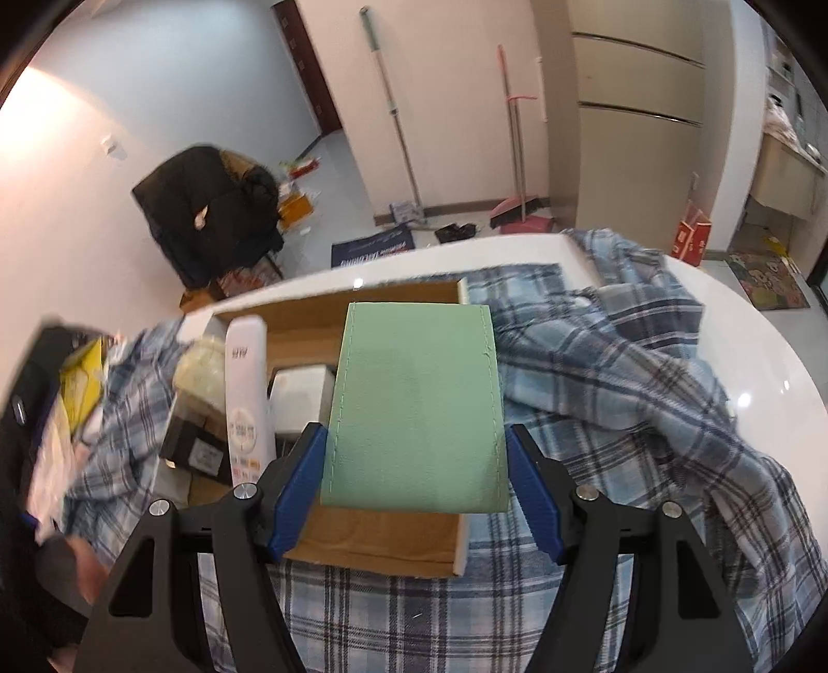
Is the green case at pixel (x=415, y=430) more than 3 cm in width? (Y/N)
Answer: Y
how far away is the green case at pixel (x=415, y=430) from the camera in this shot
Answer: 11.7 cm
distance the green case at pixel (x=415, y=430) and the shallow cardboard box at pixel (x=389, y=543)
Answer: 10.1 cm
